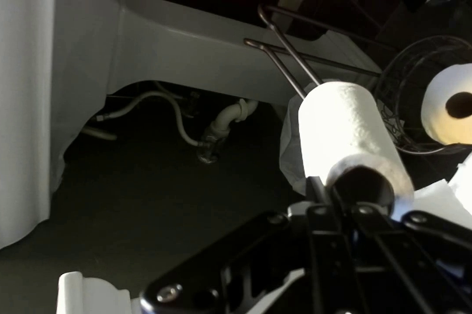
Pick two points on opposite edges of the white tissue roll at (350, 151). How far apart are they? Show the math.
True size ≈ 4.9 cm
Opposite edges: (304, 172), (388, 135)
Size in the image = √((388 - 304)² + (172 - 135)²) = 92 px
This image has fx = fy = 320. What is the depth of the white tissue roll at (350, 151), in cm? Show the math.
Depth = focal length × true size / size in the image = 320 × 4.9 / 92 = 17.0 cm
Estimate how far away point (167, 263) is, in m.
0.61
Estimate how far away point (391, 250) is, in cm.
9.6
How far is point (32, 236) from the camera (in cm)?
54.2
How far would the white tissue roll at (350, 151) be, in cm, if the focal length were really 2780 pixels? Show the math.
Depth = focal length × true size / size in the image = 2780 × 4.9 / 92 = 148.1 cm
